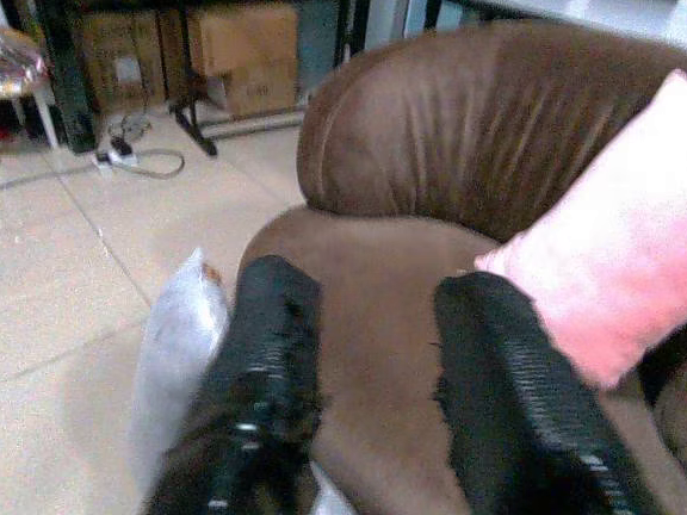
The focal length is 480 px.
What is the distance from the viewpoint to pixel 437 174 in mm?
887

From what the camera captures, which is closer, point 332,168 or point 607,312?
point 607,312

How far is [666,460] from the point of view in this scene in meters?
0.571

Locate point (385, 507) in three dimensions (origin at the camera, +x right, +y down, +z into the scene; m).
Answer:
(0.044, 0.260, 0.508)

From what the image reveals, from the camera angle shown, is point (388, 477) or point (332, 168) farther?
point (332, 168)

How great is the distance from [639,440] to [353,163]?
575mm

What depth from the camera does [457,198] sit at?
2.957ft

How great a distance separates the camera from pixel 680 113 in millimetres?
598

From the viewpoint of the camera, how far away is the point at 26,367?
1018 millimetres

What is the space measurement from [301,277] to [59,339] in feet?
3.885

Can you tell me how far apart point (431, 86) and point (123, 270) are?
3.017 ft

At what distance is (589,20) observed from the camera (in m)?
0.901

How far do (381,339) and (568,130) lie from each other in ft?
1.530

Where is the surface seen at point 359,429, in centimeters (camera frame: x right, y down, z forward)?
(1.8, 19.5, 55.0)

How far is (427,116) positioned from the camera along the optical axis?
2.779 feet

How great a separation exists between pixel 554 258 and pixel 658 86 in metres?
0.329

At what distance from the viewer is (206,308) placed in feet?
2.252

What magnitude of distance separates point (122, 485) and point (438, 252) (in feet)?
2.262

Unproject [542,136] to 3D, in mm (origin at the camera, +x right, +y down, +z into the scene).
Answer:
(331, -202, 798)

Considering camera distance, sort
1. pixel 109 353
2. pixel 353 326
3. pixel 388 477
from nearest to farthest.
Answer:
1. pixel 388 477
2. pixel 353 326
3. pixel 109 353

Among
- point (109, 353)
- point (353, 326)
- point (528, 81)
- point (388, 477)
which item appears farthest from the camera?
point (109, 353)

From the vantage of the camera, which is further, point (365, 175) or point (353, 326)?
point (365, 175)

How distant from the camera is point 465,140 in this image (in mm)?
857
